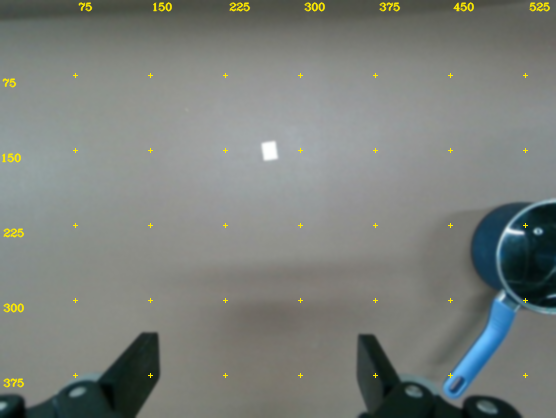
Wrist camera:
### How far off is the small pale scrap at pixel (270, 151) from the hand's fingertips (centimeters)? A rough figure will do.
about 45 centimetres

